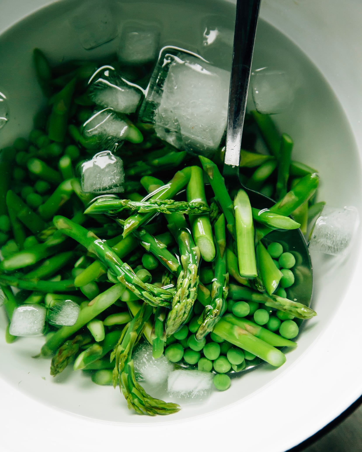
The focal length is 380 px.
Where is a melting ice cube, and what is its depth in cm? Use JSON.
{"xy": [187, 101], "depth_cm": 18.0}
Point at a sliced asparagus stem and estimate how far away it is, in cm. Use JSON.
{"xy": [201, 218], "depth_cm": 17.3}
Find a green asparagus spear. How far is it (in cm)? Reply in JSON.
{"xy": [217, 284], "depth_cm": 16.8}
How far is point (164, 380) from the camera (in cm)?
17.9
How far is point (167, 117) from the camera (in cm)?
18.5
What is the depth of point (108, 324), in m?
0.18
